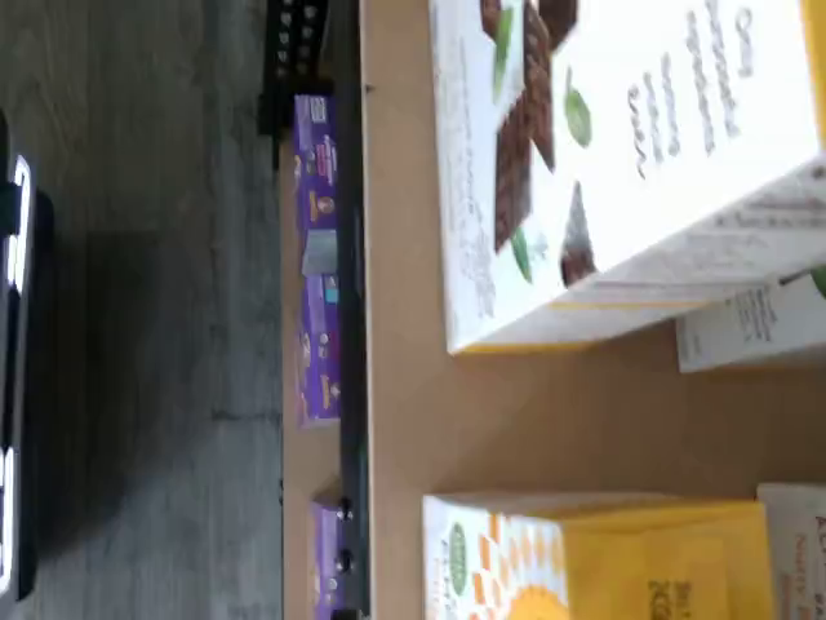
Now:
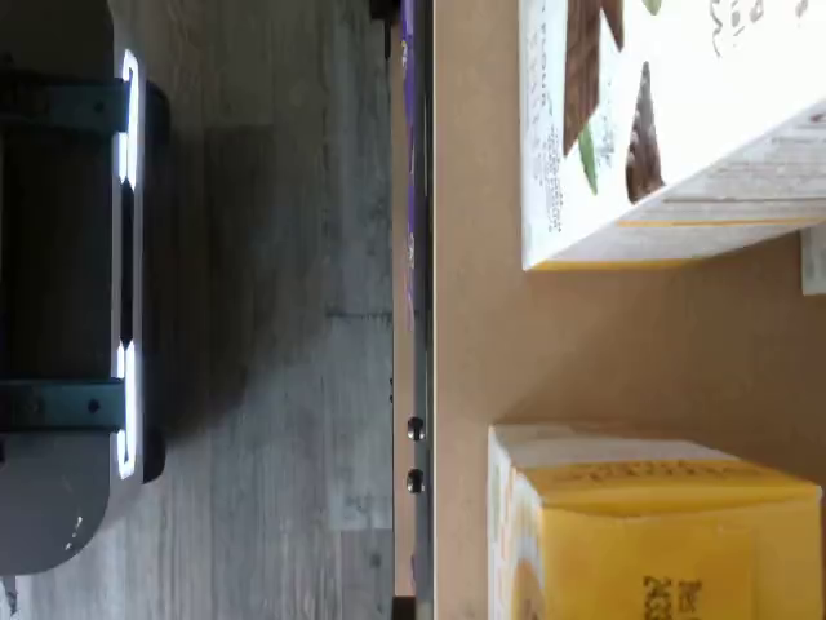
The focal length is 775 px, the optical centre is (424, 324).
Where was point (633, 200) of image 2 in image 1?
[567, 285]
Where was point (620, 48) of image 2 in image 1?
[552, 169]
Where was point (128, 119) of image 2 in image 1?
[19, 222]
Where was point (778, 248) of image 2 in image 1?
[658, 334]
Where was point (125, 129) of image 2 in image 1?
[16, 232]
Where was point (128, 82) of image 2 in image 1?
[20, 186]
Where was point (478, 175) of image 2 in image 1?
[407, 271]
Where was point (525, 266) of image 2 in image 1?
[452, 350]
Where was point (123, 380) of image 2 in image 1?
[3, 490]
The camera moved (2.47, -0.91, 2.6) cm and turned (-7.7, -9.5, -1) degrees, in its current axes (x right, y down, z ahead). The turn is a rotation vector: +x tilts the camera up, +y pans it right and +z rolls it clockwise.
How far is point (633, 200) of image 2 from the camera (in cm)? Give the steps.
Same point in image 1: (567, 285)
Lens distortion: small
Without the rotation = (567, 285) rotated by (7.7, 9.5, 1) degrees = (711, 179)
Parallax in x = 711 − 633 = 78 px
Pixels from centre = 711 − 424 = 287 px
Depth = (focal length × move right − pixels from centre × move ahead) ÷ parallax = (775 × 2.47 − 287 × 2.6) ÷ 78 = (1914.25 − 746.2) ÷ 78 = 1168.05 ÷ 78 = 15.0 cm
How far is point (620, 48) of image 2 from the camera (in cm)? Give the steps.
Same point in image 1: (552, 169)
Lens distortion: small
Without the rotation = (552, 169) rotated by (7.7, 9.5, 1) degrees = (701, 51)
Parallax in x = 701 − 620 = 81 px
Pixels from centre = 701 − 424 = 277 px
Depth = (focal length × move right − pixels from centre × move ahead) ÷ parallax = (775 × 2.47 − 277 × 2.6) ÷ 81 = (1914.25 − 720.2) ÷ 81 = 1194.05 ÷ 81 = 14.7 cm
